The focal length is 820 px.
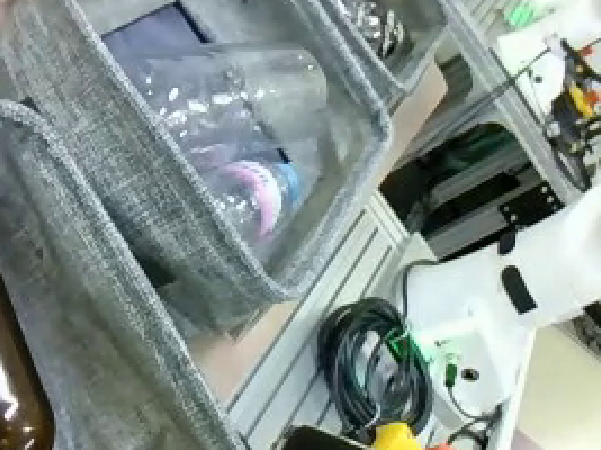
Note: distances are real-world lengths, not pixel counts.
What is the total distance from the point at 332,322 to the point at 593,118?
53.90 inches

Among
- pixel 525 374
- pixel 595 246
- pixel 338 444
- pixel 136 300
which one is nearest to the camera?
pixel 136 300

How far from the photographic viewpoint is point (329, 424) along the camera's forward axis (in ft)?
2.61

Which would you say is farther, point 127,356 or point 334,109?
point 334,109

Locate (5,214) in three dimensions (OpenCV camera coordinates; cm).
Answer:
(-14.5, -0.8, 38.6)

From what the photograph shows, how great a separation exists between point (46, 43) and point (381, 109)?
0.32 m

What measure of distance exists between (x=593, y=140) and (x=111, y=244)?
70.64 inches

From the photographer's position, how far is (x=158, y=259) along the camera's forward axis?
0.43m

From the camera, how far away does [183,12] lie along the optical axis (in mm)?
636

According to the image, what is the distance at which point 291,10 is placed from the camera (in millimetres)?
643

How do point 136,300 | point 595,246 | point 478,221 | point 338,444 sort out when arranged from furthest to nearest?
point 478,221, point 595,246, point 338,444, point 136,300

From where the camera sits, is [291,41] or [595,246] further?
[595,246]

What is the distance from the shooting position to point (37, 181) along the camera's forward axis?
37.2 centimetres

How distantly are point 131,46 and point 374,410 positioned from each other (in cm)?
44.9

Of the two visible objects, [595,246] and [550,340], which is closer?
[595,246]

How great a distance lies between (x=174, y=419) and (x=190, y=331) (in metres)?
0.10

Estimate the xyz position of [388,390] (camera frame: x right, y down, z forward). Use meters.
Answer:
(0.096, 0.177, 0.868)

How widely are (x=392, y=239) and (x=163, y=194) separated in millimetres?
668

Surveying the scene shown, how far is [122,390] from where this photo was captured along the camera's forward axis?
38.8cm

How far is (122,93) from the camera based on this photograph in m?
0.40

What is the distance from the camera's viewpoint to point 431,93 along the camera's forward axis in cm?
103.1

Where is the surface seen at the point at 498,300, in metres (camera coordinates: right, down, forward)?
(0.225, 0.081, 0.906)

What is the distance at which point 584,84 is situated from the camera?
2025mm
